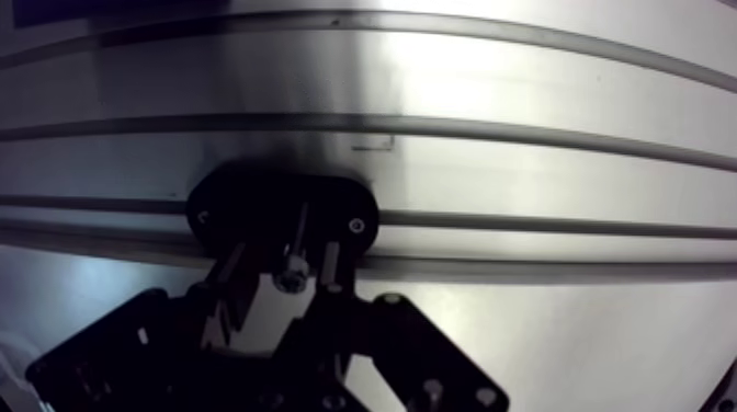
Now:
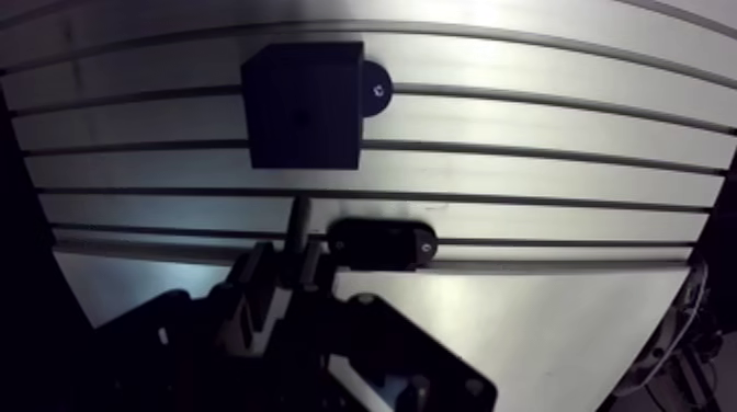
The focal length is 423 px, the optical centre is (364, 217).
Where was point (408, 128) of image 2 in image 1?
out of view
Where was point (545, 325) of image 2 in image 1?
[572, 376]
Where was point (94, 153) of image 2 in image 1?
out of view
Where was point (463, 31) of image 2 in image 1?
out of view
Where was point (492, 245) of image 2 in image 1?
[485, 229]
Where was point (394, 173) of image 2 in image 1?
[295, 78]
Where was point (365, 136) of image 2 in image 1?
[245, 11]
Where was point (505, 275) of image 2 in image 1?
[508, 285]
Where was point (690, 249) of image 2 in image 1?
out of view
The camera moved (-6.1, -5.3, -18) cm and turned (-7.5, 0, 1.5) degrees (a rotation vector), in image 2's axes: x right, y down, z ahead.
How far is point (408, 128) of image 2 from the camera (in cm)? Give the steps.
In image 1: out of view, so can't triangulate
Depth ≈ 33.8 cm
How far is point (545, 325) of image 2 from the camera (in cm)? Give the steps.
In image 1: (572, 376)
Lens distortion: too large to triangulate
Depth ≈ 45.4 cm
